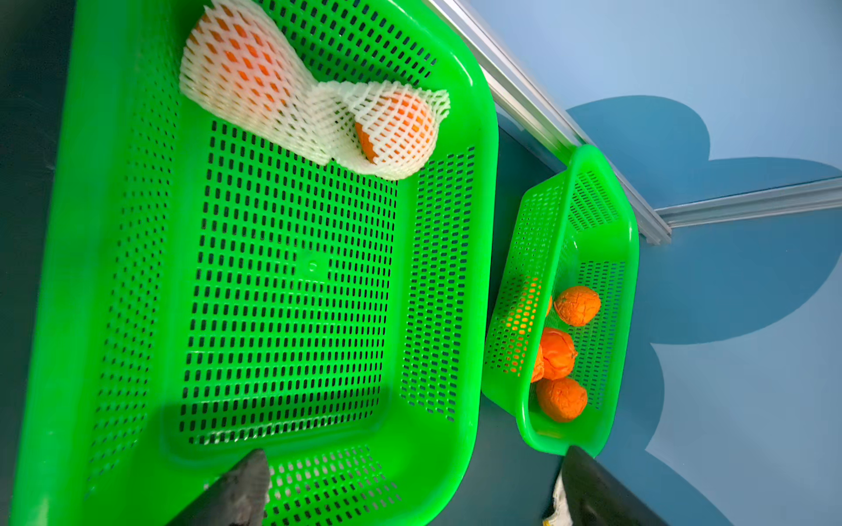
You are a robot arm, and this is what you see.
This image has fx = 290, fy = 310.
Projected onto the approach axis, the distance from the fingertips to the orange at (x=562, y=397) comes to 25.6 cm.
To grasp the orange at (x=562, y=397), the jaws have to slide right.
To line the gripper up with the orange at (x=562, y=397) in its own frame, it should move 21.9 cm right and 25.3 cm down.
